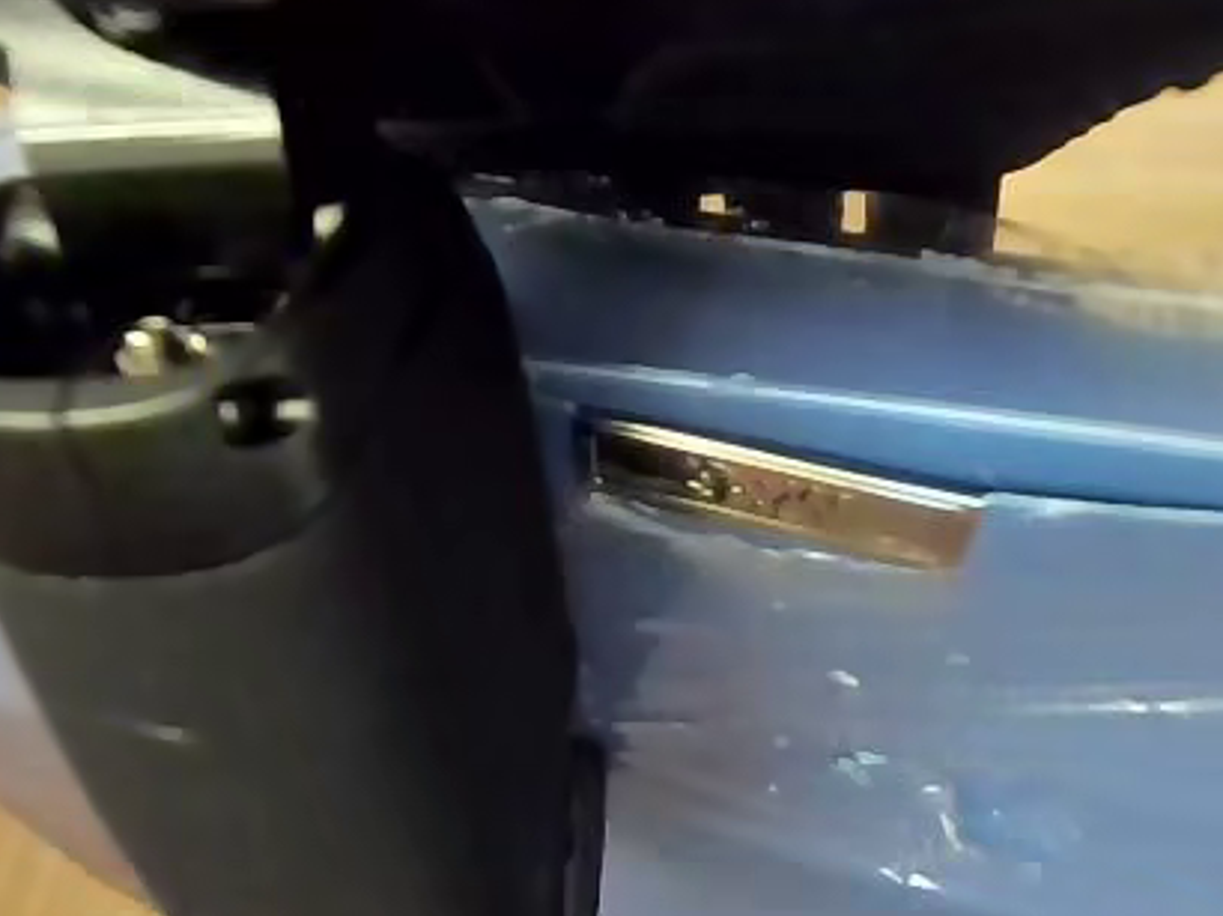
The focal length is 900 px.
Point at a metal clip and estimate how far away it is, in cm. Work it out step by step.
Pixel: (786, 493)
Edge pixels: (591, 454), (969, 538)
Apparent size = √((969 − 591)² + (538 − 454)²) = 387 px
Physical size ≈ 3.1 cm
Distance = focal length × physical size / apparent size = 900 × 3.1 / 387 = 7.2 cm
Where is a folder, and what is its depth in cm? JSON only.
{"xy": [1048, 732], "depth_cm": 8.7}
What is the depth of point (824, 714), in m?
0.091
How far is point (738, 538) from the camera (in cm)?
7.7
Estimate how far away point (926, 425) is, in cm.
6.7
